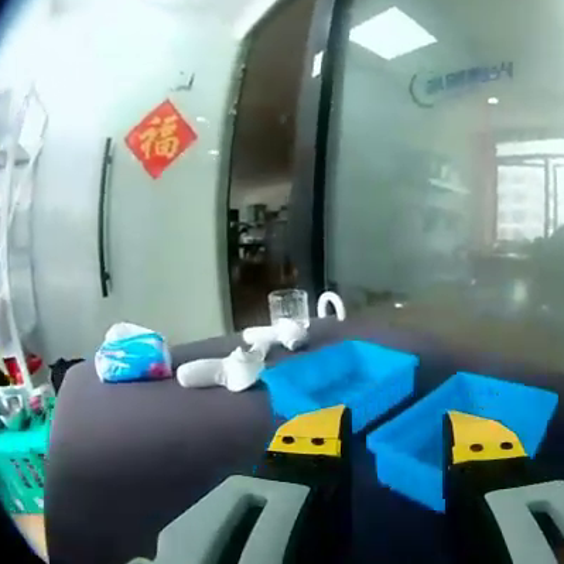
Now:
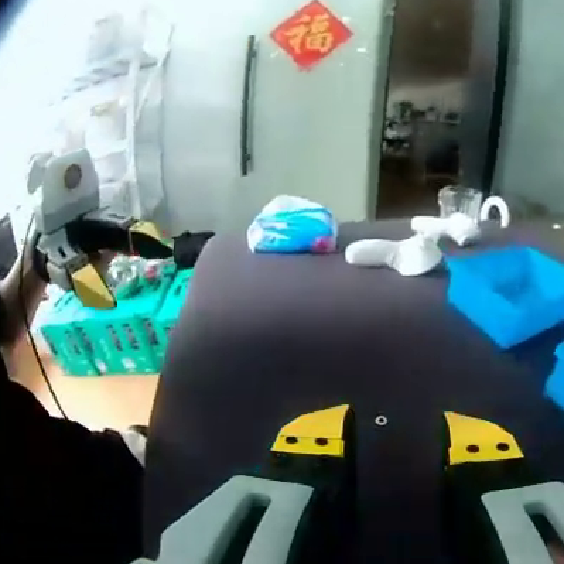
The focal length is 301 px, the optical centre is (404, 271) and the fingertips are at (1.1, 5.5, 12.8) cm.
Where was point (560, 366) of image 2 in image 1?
[380, 457]
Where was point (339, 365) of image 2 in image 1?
[174, 487]
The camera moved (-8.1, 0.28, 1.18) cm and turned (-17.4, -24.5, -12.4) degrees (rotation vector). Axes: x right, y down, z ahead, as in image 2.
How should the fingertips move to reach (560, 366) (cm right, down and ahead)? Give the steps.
In image 1: (380, 457)
Lens distortion: too large to triangulate
Estimated depth ≈ 22.2 cm
Right of the camera ≈ 13.2 cm
Down from the camera ≈ 8.1 cm
From the fingertips = (right, down, depth) - fingertips = (13.2, 8.1, 22.2) - (1.1, 5.5, 12.8) = (12.1, 2.6, 9.4) cm
Between the fingers? no
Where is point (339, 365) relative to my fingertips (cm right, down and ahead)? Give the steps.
In image 1: (174, 487)
Lens distortion: too large to triangulate
Estimated depth ≈ 25.4 cm
Right of the camera ≈ -5.8 cm
Down from the camera ≈ 8.3 cm
From the fingertips = (right, down, depth) - fingertips = (-5.8, 8.3, 25.4) - (1.1, 5.5, 12.8) = (-6.9, 2.8, 12.6) cm
Between the fingers? no
